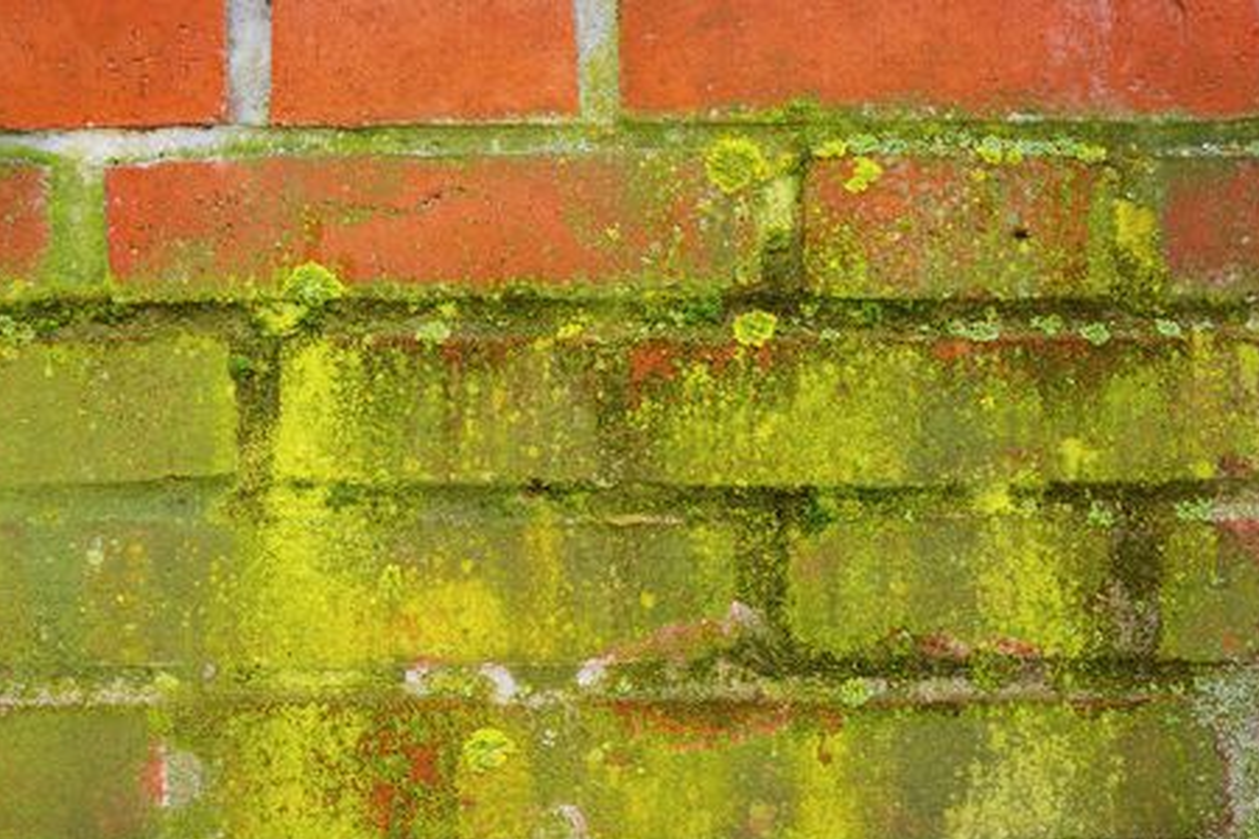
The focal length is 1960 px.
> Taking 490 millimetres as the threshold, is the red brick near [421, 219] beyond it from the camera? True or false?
true
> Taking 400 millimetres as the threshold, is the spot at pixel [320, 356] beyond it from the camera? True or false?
true
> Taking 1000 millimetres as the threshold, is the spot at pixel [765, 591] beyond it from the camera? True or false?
false
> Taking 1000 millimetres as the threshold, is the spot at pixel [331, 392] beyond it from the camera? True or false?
false
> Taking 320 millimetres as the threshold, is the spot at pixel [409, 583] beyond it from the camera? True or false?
true
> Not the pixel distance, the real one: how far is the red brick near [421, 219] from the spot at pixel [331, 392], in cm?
Estimated: 6.6 centimetres.
